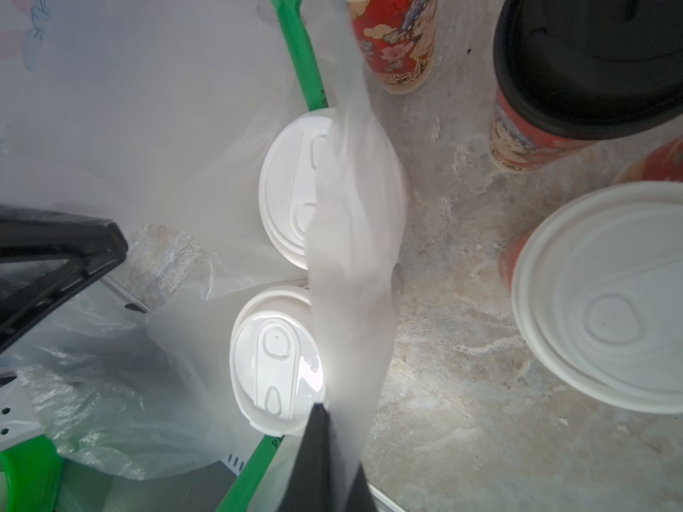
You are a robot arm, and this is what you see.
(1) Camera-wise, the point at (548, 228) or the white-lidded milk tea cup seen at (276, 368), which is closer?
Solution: It looks like the point at (548, 228) is nearer.
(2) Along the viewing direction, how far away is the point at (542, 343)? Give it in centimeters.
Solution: Approximately 13.2 centimeters.
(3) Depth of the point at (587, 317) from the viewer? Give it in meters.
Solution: Roughly 0.121 meters.
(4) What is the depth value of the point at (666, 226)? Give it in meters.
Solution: It's 0.111 meters away.
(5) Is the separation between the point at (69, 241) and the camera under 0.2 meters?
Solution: yes
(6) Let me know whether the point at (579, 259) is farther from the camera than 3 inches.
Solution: yes
